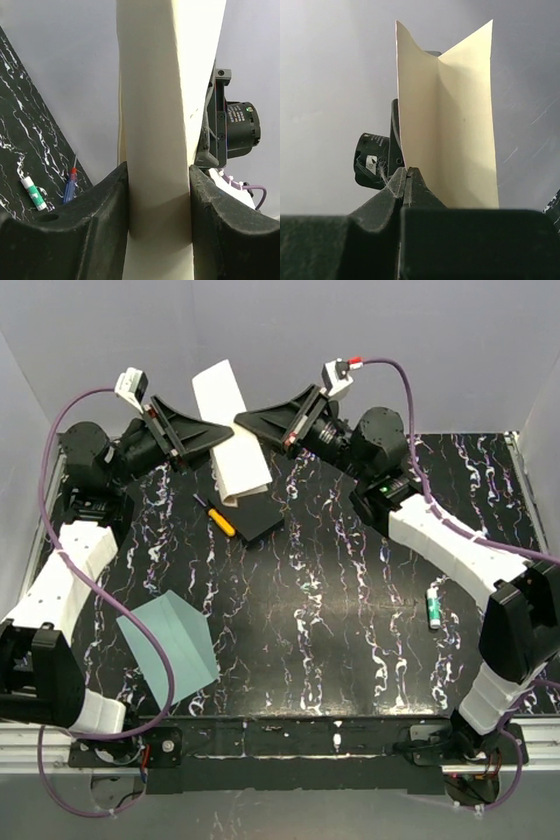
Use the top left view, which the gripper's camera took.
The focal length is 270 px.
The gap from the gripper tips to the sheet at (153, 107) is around 0.050 meters.
